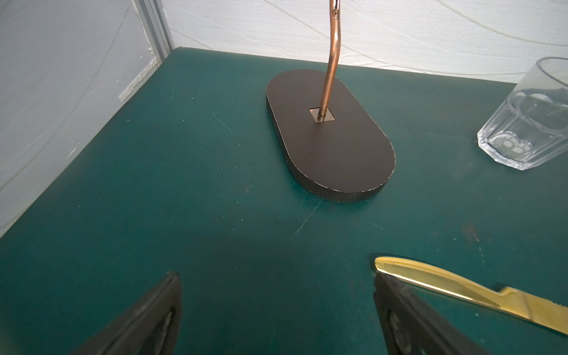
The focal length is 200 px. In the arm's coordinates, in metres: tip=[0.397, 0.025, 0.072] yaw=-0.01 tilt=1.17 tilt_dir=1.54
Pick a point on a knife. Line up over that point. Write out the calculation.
Knife: at (461, 289)
Where the gripper would land: (278, 308)
Gap right in the picture ≈ 0.142 m
Gap up in the picture ≈ 0.011 m
Picture right, in the arm's axes = (cos(yaw), sin(yaw)) = (cos(-0.01), sin(-0.01)) = (1.000, -0.010)
Picture up, in the arm's axes = (-sin(yaw), cos(yaw)) = (0.010, 1.000)
Move = gap right · picture right + gap up · picture up = 0.142 · (1.000, -0.010) + 0.011 · (0.010, 1.000) = (0.142, 0.010) m
New position = tip + move = (0.397, 0.025) + (0.142, 0.010) = (0.539, 0.035) m
Length of the move = √(0.142² + 0.010²) = 0.142 m
Lined up before the move (within 0.02 m)? 0.142 ≥ 0.02, so no
